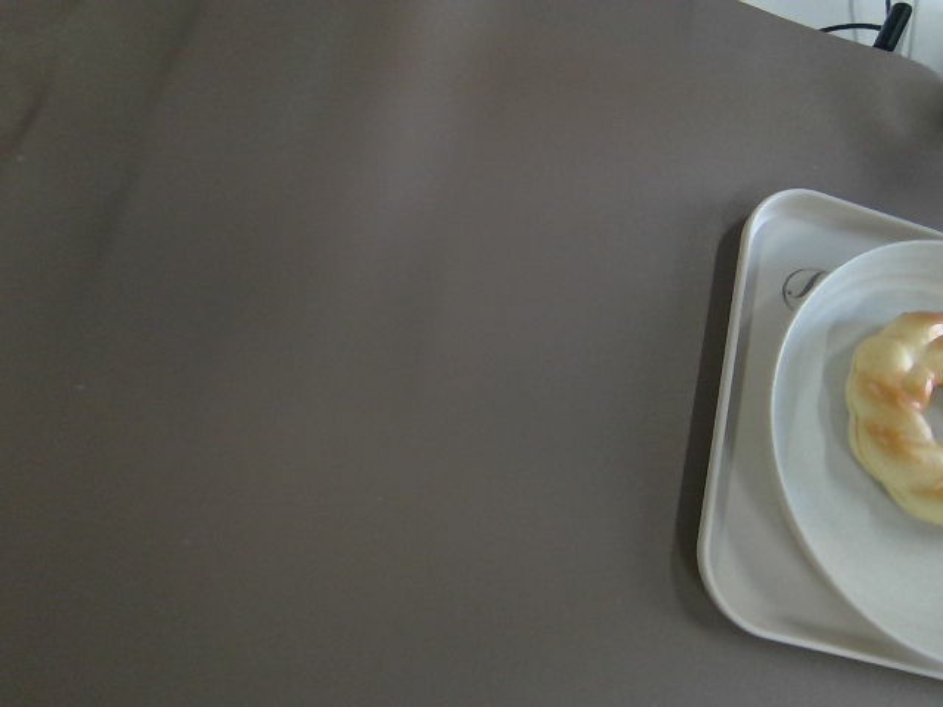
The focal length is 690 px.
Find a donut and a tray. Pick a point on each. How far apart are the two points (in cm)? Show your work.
Donut: pixel (895, 374), depth ≈ 34.5 cm
Tray: pixel (800, 234), depth ≈ 37.7 cm
Difference across the image ≈ 8.3 cm
Depth difference = 37.7 - 34.5 = 3.2 cm
Straight-line distance = √(difference across the image² + depth difference²) = √(8.3² + 3.2²) = 8.9 cm
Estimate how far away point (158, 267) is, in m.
0.310
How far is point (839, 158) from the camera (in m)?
0.399
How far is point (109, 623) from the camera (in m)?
0.270
